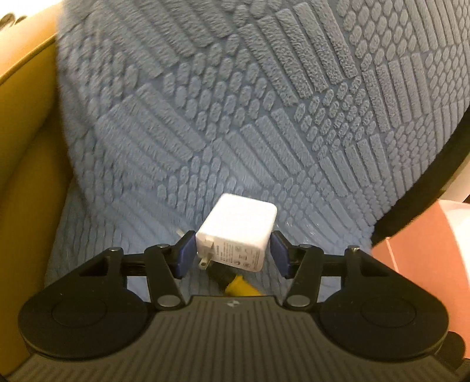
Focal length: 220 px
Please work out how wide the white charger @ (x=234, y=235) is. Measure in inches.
Approximately 1.7 in

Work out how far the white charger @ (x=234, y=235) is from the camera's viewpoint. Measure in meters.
Approximately 0.132 m

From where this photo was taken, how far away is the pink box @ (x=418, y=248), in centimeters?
Approximately 16.2 cm

